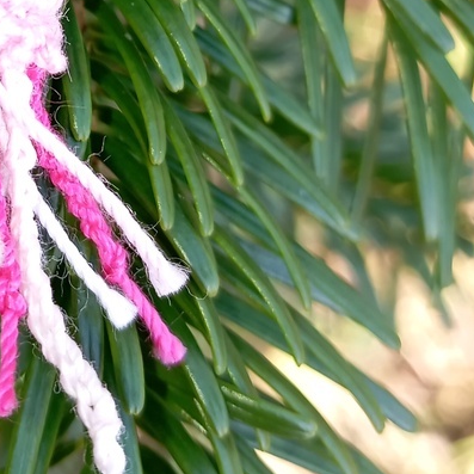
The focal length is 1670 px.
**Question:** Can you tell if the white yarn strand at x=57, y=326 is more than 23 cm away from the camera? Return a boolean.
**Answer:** False

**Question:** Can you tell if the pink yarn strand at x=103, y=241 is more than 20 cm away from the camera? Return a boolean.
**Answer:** False

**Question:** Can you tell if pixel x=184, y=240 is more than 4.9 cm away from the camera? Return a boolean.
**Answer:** True

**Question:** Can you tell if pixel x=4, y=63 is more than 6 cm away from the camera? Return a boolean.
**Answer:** True

